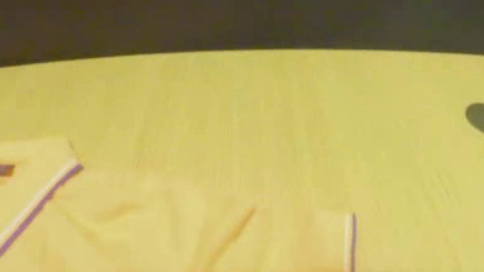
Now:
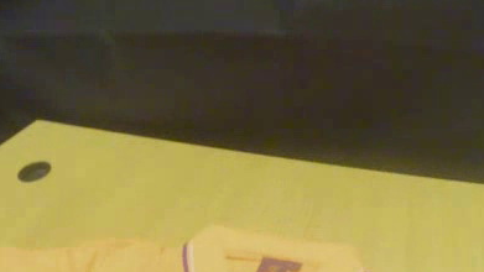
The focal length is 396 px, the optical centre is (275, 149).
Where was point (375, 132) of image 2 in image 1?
[112, 17]
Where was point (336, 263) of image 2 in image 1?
[43, 157]
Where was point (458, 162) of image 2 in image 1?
[217, 33]
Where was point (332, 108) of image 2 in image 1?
[61, 0]
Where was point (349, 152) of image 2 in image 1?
[93, 46]
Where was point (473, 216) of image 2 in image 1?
[233, 88]
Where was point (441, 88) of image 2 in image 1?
out of view
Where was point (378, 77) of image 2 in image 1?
out of view
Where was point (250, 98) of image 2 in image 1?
out of view
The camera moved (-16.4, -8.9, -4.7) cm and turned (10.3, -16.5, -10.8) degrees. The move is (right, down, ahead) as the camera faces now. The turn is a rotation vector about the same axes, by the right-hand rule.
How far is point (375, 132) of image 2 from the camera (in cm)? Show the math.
Same point in image 1: (112, 17)
Lens distortion: too large to triangulate
Estimated depth ≈ 50.8 cm
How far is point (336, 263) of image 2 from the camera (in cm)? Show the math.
Same point in image 1: (43, 157)
Lens distortion: too large to triangulate
Estimated depth ≈ 37.0 cm
